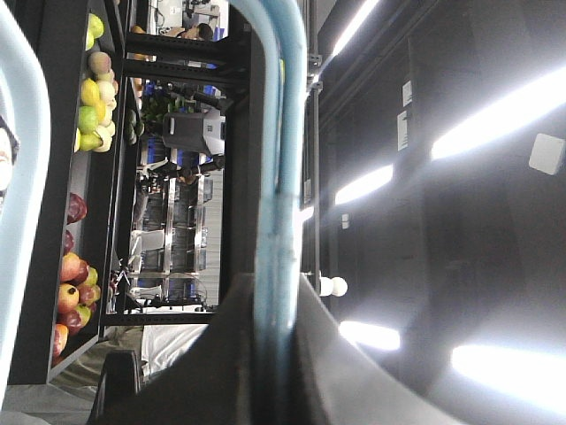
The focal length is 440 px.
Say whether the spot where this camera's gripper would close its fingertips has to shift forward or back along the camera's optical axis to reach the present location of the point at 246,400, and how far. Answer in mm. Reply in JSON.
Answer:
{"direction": "back", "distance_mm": 47}

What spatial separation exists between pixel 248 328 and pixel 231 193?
2042 mm

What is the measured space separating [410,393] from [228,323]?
37mm

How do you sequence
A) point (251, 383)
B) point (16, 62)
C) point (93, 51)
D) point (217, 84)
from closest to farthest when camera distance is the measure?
point (251, 383) < point (16, 62) < point (93, 51) < point (217, 84)

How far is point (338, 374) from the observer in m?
0.07

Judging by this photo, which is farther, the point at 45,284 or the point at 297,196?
the point at 45,284

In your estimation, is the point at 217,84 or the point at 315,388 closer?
the point at 315,388

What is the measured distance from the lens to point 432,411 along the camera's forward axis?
0.06 metres

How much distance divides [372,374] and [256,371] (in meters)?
0.03

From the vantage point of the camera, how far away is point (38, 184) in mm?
226

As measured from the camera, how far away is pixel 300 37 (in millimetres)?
92

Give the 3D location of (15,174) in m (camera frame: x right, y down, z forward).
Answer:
(-0.134, -0.010, 0.230)

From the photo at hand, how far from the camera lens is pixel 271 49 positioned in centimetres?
9.5

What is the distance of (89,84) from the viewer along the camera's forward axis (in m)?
1.29

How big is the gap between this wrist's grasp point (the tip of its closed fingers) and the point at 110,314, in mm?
1624

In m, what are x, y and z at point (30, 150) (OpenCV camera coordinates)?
(-0.126, -0.022, 0.228)

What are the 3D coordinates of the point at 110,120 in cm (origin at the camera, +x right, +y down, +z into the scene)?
(-55.4, -24.6, 149.5)

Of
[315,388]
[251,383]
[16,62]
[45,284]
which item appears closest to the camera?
[315,388]

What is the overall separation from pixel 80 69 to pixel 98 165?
60.0cm

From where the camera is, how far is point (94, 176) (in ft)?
5.04

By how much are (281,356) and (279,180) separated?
1.59 inches

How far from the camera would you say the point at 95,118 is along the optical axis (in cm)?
124.5

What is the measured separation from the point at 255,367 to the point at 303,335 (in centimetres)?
1.6

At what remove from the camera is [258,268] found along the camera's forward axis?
10.3cm

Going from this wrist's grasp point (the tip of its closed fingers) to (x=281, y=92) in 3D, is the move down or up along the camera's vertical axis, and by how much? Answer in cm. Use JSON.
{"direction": "up", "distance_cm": 5.5}

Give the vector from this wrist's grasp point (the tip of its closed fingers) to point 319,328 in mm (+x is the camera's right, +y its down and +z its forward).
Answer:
(9, -2, -30)

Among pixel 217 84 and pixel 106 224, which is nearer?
pixel 106 224
